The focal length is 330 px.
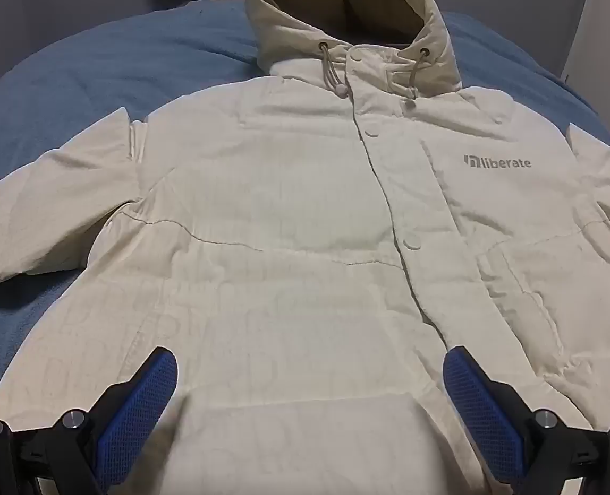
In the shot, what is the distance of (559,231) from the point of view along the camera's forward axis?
0.255 metres

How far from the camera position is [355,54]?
0.358 metres

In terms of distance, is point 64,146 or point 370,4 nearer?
point 64,146

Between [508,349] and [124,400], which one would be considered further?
[508,349]

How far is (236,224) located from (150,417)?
181mm

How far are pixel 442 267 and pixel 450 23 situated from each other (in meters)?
0.791

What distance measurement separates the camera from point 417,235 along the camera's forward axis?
25.3cm

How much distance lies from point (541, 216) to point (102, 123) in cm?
48.2

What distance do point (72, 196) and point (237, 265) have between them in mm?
165

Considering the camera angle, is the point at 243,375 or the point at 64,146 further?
the point at 64,146

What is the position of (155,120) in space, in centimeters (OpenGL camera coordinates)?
(-17.2, 14.8, -33.1)

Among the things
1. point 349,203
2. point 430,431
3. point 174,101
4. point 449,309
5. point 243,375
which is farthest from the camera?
point 174,101

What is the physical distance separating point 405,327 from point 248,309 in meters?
0.097

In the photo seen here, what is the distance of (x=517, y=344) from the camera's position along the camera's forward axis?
16.8cm

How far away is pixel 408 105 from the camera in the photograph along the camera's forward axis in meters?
0.359

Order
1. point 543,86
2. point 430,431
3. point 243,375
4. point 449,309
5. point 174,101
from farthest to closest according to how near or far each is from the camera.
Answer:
1. point 543,86
2. point 174,101
3. point 449,309
4. point 243,375
5. point 430,431

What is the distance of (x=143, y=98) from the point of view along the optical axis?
39.7cm

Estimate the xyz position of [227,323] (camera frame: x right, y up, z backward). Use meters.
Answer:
(-0.046, -0.044, -0.184)

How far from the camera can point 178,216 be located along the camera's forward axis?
24.1 cm

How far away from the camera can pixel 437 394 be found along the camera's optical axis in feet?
0.468

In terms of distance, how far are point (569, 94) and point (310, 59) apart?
525mm

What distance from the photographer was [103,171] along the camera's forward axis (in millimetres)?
254

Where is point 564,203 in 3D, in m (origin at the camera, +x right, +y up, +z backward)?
(0.282, 0.051, -0.273)
